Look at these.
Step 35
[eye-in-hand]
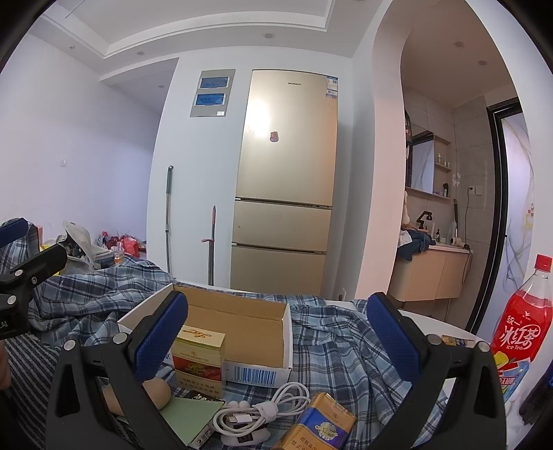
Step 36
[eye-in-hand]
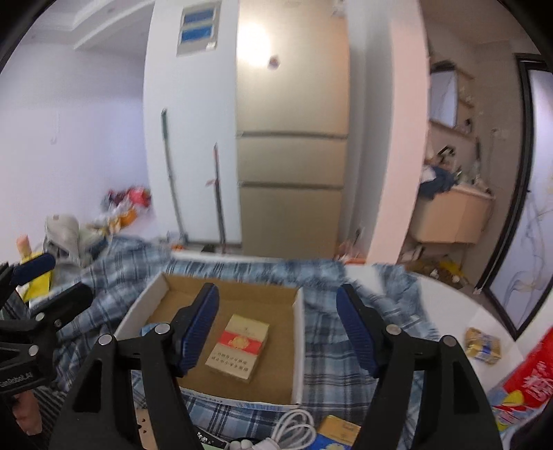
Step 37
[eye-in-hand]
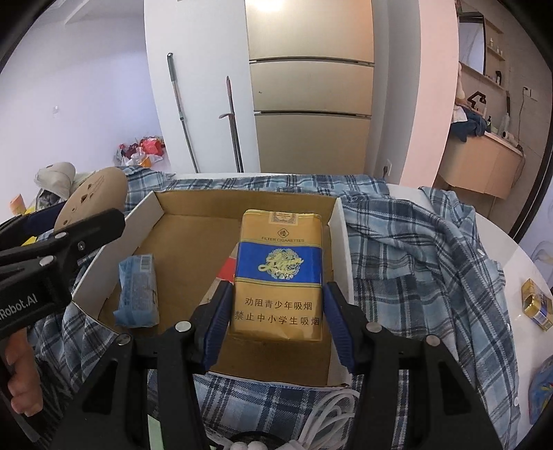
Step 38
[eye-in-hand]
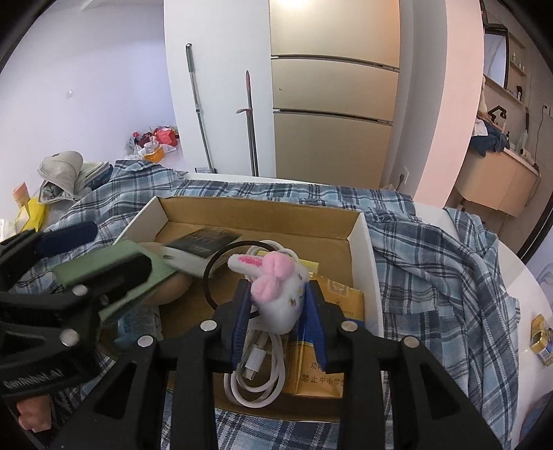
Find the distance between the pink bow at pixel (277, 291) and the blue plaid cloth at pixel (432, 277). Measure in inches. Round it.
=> 7 inches
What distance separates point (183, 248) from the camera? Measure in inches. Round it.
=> 6 inches
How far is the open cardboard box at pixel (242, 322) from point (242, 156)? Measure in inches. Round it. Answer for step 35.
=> 37 inches
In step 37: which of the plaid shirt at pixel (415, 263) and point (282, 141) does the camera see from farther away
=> point (282, 141)
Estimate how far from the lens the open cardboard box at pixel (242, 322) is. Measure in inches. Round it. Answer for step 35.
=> 14 inches
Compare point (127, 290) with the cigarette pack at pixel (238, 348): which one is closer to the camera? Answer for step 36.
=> the cigarette pack at pixel (238, 348)
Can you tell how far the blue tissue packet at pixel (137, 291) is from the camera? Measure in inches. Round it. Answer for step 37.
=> 6 inches
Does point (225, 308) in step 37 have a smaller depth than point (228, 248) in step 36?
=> yes
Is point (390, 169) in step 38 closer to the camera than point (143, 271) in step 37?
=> no
